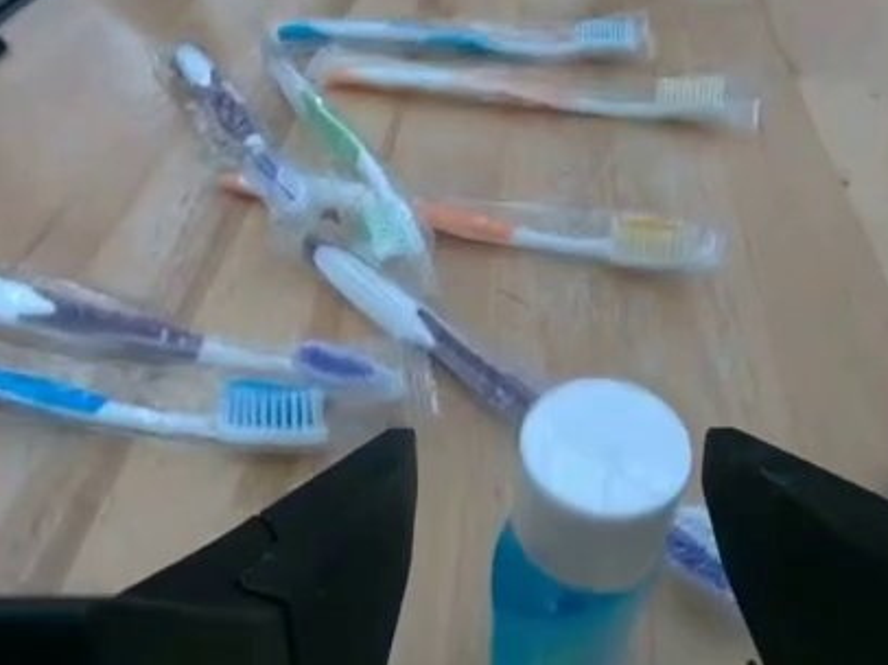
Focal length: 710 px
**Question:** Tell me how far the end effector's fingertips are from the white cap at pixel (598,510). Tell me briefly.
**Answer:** Straight-line range from the fingertips to the white cap at pixel (598,510): 2.4 centimeters.

